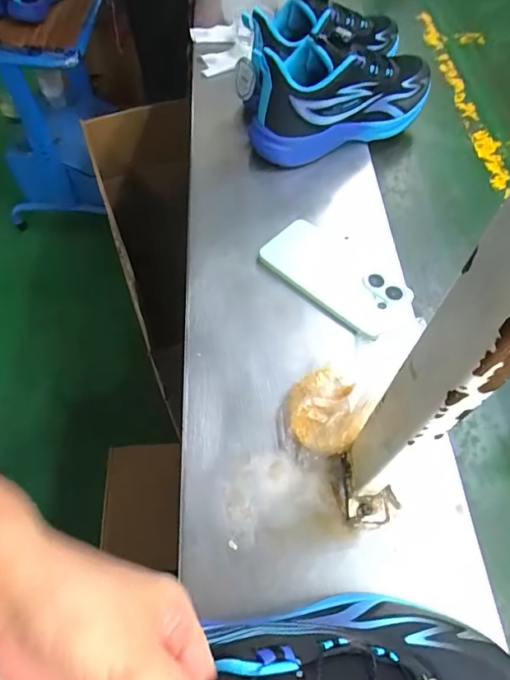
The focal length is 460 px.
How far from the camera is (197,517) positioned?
37.8 cm

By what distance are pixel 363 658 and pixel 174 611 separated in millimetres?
118

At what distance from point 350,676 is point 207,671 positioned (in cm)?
7.9

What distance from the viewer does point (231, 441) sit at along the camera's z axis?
0.408 meters

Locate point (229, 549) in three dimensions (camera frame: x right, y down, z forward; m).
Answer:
(-0.021, 0.166, 0.363)

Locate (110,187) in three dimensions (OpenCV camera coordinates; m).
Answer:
(-0.353, -0.373, 1.122)

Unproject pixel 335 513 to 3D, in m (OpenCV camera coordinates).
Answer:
(0.066, 0.142, 0.376)

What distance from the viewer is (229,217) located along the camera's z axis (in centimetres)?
56.3

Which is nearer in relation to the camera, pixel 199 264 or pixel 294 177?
pixel 199 264

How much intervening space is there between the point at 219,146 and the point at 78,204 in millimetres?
847

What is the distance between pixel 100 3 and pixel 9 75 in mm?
314

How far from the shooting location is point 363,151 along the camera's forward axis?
0.613m

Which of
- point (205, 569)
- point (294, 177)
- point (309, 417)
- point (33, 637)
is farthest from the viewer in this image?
point (294, 177)

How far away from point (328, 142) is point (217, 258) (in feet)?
0.732

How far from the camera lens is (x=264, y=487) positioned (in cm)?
38.7

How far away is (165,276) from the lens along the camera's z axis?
1338mm

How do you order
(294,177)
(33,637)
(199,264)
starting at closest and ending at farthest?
1. (33,637)
2. (199,264)
3. (294,177)

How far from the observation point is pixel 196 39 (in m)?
0.763

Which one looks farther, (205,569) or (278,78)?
(278,78)

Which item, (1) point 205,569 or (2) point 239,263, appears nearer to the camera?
(1) point 205,569

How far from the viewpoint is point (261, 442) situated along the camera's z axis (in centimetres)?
40.4

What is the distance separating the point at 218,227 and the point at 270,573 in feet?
1.239

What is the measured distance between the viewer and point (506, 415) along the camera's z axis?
440 mm
